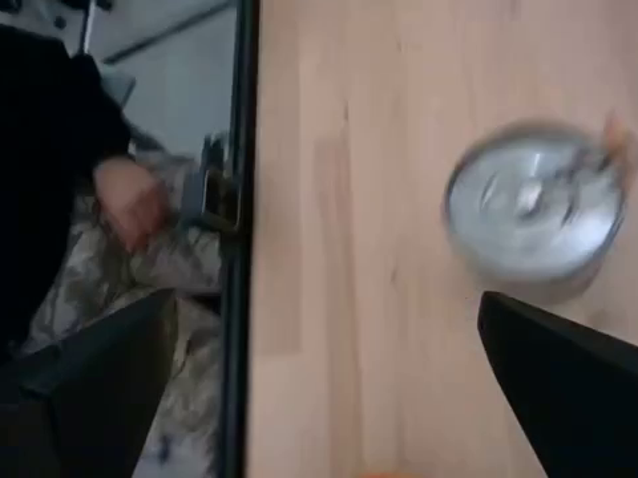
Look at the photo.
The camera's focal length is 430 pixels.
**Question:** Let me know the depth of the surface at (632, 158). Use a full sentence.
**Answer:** The surface at (632, 158) appears at a camera distance of 27.3 centimeters.

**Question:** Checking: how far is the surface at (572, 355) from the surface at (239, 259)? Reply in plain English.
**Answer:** Straight-line distance, the surface at (572, 355) to the surface at (239, 259): 32.0 centimeters.

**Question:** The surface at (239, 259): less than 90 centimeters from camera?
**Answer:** Yes.

